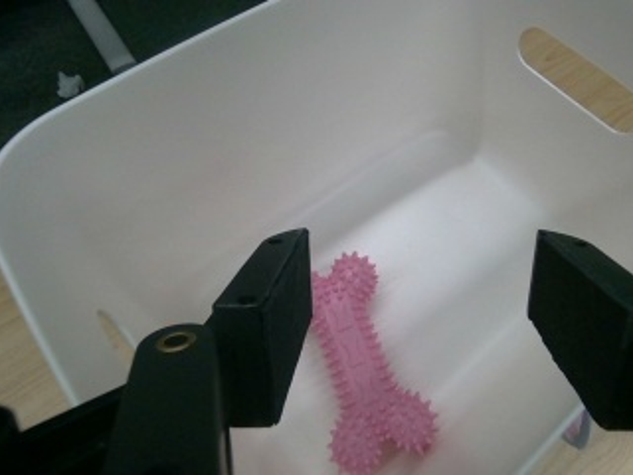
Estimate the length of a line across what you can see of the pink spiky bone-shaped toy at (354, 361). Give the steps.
Physical size ≈ 9.4 cm
Edges: (320, 275), (385, 439)
Size in pixels = sqrt((385 - 320)^2 + (439 - 275)^2) = 176 px
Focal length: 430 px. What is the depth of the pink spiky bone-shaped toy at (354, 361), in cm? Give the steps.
Depth = focal length * physical size / size in pixels = 430 * 9.4 / 176 = 23.0 cm
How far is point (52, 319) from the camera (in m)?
0.122
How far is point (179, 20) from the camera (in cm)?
126.6
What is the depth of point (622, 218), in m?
0.249
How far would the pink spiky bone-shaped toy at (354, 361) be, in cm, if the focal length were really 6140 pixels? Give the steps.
Depth = focal length * physical size / size in pixels = 6140 * 9.4 / 176 = 327.9 cm
